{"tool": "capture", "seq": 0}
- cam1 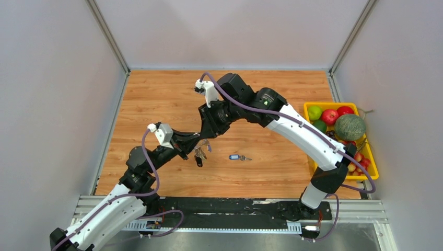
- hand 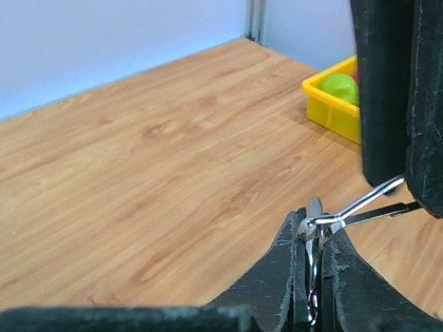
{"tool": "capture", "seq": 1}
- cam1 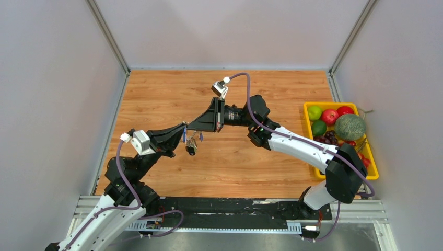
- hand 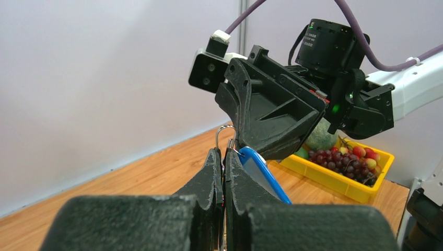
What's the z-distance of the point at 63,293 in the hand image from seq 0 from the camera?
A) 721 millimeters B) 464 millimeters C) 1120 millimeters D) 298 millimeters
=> B
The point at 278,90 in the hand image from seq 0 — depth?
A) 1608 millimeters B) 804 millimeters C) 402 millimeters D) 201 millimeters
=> B
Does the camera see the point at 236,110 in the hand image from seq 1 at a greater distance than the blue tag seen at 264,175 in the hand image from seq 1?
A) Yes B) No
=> A
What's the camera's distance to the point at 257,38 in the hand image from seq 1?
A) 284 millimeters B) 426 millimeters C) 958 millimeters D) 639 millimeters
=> C
